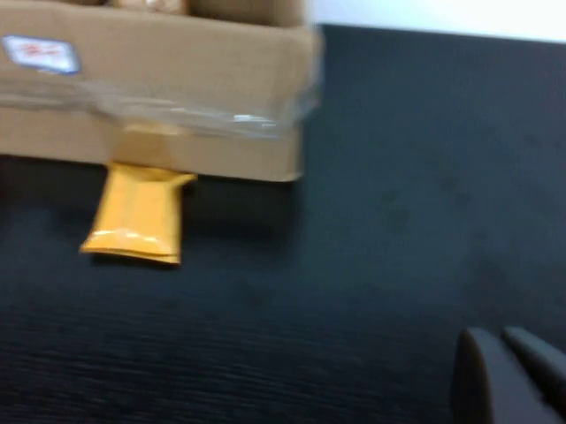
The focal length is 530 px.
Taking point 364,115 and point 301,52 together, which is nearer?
point 301,52

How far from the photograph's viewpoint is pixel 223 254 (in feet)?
1.431

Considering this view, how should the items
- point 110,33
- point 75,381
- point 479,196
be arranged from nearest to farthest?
point 110,33
point 75,381
point 479,196

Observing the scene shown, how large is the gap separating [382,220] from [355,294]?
2.86 inches

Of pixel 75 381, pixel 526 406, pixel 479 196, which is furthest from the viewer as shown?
pixel 479 196

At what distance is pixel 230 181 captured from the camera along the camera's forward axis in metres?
0.467

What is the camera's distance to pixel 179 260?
1.415ft

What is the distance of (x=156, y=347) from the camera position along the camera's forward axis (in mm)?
400

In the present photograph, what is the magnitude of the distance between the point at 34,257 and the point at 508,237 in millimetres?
388

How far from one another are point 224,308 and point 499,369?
1.097ft

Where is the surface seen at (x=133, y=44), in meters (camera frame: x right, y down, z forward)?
(-0.084, -0.101, 0.305)

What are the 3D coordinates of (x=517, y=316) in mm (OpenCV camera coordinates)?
(187, 74, 427)

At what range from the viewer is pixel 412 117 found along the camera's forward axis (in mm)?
510

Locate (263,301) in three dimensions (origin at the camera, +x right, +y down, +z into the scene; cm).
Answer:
(-1.4, 6.1, 42.1)

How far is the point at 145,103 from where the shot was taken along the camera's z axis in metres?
0.351

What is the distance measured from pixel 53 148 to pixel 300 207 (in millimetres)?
207

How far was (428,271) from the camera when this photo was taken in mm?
440

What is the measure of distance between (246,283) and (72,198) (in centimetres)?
16.3

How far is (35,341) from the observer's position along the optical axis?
15.59 inches

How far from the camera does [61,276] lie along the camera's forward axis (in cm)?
41.9

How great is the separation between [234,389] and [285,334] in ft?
0.181
